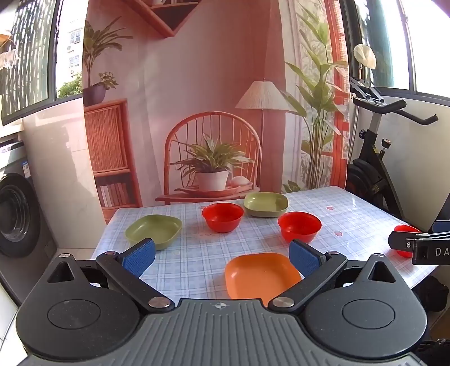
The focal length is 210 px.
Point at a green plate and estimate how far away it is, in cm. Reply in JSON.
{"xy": [258, 203], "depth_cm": 73.5}
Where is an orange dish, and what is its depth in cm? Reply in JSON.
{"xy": [263, 276], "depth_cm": 41.1}
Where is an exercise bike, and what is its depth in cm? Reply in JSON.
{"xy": [369, 182], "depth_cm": 93.4}
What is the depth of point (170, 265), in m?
0.461
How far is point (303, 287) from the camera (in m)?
0.067
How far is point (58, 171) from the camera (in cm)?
106.3
